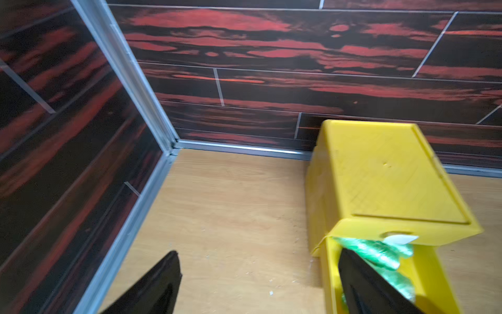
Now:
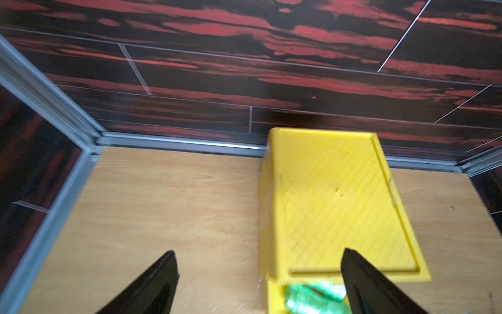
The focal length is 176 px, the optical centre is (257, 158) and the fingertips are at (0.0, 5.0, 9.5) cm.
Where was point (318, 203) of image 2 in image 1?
[370, 171]
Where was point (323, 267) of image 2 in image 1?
[379, 214]
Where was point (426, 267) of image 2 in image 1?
[476, 223]
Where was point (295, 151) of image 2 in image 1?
[346, 135]
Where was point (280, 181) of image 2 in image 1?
[336, 154]
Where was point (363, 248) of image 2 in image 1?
[413, 204]
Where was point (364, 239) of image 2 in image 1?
[414, 198]
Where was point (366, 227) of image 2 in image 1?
[415, 190]
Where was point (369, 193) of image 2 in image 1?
[415, 166]
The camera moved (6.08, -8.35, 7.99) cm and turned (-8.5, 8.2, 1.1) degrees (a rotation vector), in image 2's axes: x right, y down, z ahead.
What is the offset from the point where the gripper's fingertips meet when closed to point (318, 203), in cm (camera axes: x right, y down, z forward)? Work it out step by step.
Same point in image 1: (370, 171)
Lens distortion: small
Without the rotation = (370, 171) rotated by (8.5, -8.2, -1.1) degrees = (337, 143)
Parallax in y = 143 − 203 = -60 px
Pixels from centre = 143 − 158 = -15 px
Depth = (focal length × move down − pixels from centre × move ahead) / parallax = (176 × (-8.35) − (-15) × 7.99) / (-60) = (-1469.6 − (-119.85)) / (-60) = -1349.75 / (-60) = 22.5 cm
Right of the camera ≈ 7.9 cm
Down from the camera ≈ 5.4 cm
From the fingertips = (right, down, depth) − fingertips = (7.9, 5.4, 22.5) − (0.0, 5.0, 9.5) = (7.9, 0.4, 13.0) cm
Between the fingers? no
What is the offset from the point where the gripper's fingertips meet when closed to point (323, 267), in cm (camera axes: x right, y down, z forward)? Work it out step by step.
Same point in image 1: (379, 214)
Lens distortion: small
Without the rotation = (379, 214) rotated by (8.5, -8.2, -1.1) degrees = (342, 181)
Parallax in y = 181 − 267 = -86 px
Pixels from centre = 181 − 158 = 23 px
Depth = (focal length × move down − pixels from centre × move ahead) / parallax = (176 × (-8.35) − 23 × 7.99) / (-86) = (-1469.6 − 183.77) / (-86) = -1653.37 / (-86) = 19.2 cm
Right of the camera ≈ 7.2 cm
Down from the camera ≈ 11.1 cm
From the fingertips = (right, down, depth) − fingertips = (7.2, 11.1, 19.2) − (0.0, 5.0, 9.5) = (7.2, 6.1, 9.7) cm
Between the fingers? no
